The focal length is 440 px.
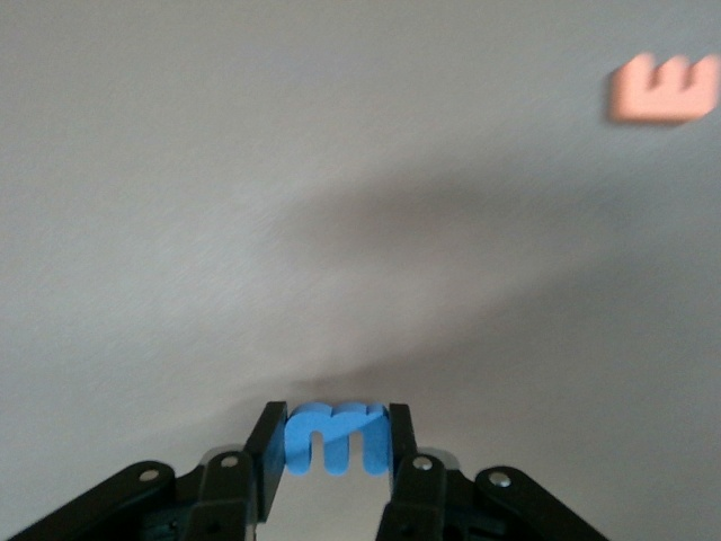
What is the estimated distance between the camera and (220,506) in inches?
3.67

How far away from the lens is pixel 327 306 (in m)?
0.17

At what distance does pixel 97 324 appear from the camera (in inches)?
6.95

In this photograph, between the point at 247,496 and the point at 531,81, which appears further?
the point at 531,81

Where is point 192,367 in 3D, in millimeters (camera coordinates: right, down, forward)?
(-70, 38, 177)

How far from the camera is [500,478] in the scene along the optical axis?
107 mm

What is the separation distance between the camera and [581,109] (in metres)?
0.16

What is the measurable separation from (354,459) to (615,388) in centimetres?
10.9

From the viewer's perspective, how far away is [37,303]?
0.18 meters

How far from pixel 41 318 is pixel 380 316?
13.8 centimetres

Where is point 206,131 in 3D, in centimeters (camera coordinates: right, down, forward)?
(-6.1, -5.6, 16.8)

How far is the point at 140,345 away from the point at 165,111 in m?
0.09

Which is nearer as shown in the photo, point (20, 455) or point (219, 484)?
point (219, 484)

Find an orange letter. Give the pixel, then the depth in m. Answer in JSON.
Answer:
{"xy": [665, 90], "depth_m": 0.156}

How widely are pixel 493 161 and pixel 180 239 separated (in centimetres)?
12.6

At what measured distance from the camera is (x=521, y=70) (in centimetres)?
16.3

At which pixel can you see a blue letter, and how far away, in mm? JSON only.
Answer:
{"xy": [336, 436], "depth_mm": 157}

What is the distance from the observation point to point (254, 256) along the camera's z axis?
0.17 metres
